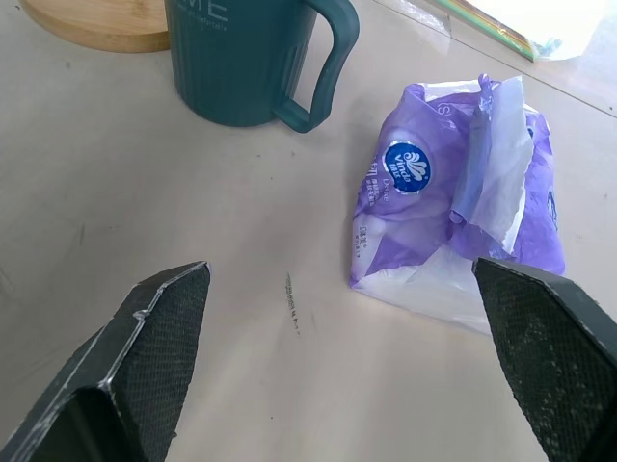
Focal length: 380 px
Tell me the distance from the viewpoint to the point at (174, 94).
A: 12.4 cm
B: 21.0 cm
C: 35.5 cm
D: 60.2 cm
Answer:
B
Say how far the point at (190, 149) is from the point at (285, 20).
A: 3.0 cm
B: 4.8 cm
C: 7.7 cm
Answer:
C
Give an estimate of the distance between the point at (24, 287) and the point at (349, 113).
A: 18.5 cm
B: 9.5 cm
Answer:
A
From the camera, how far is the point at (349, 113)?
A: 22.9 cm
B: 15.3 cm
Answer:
A
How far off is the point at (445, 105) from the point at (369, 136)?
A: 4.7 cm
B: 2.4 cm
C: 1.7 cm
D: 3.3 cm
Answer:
A
